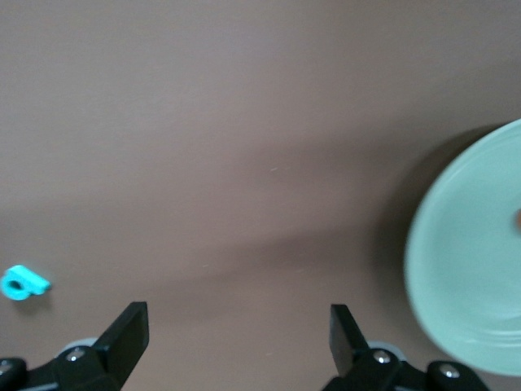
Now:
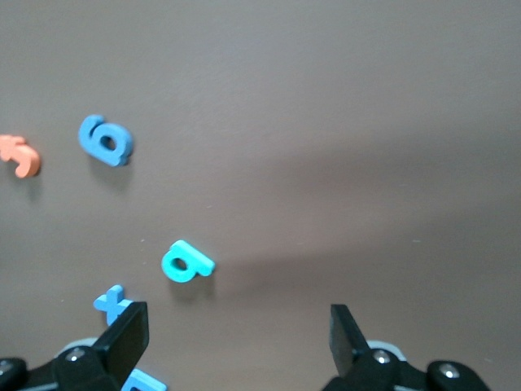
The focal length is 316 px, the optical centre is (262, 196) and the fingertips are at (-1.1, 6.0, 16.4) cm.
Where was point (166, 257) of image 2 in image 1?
[3, 280]
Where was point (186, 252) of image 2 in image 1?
[19, 276]
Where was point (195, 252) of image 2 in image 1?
[29, 275]
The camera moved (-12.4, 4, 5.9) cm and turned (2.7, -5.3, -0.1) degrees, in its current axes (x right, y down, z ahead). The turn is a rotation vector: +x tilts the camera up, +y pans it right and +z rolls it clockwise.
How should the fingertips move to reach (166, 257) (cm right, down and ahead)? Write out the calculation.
Match in image 1: (3, 280)
Lens distortion: small
Without the rotation = (3, 280) rotated by (-2.7, 5.3, 0.1) degrees = (45, 290)
Shift in x = 45 − 166 = -121 px
Pixels from centre = 45 − 262 = -217 px
Depth = (focal length × move right − pixels from centre × move ahead) ÷ shift = (316 × (-12.4) − (-217) × 5.9) ÷ (-121) = (-3918.4 − (-1280.3)) ÷ (-121) = -2638.1 ÷ (-121) = 21.8 cm
Right of the camera = (x − centre x) × depth ÷ focal length = (166 − 262) × 21.8 ÷ 316 = -6.6 cm
Down from the camera = (y − centre y) × depth ÷ focal length = (257 − 196) × 21.8 ÷ 316 = 4.2 cm
Offset = (right, down, depth) − fingertips = (-6.6, 4.2, 21.8) − (-1.1, 6.0, 16.4) = (-5.5, -1.8, 5.4) cm
Between the fingers? no
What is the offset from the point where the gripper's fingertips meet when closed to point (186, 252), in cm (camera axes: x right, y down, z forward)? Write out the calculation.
Match in image 1: (19, 276)
Lens distortion: small
Without the rotation = (19, 276) rotated by (-2.7, 5.3, 0.1) degrees = (60, 286)
Shift in x = 60 − 186 = -126 px
Pixels from centre = 60 − 262 = -202 px
Depth = (focal length × move right − pixels from centre × move ahead) ÷ shift = (316 × (-12.4) − (-202) × 5.9) ÷ (-126) = (-3918.4 − (-1191.8)) ÷ (-126) = -2726.6 ÷ (-126) = 21.6 cm
Right of the camera = (x − centre x) × depth ÷ focal length = (186 − 262) × 21.6 ÷ 316 = -5.2 cm
Down from the camera = (y − centre y) × depth ÷ focal length = (252 − 196) × 21.6 ÷ 316 = 3.8 cm
Offset = (right, down, depth) − fingertips = (-5.2, 3.8, 21.6) − (-1.1, 6.0, 16.4) = (-4.1, -2.2, 5.2) cm
Between the fingers? no
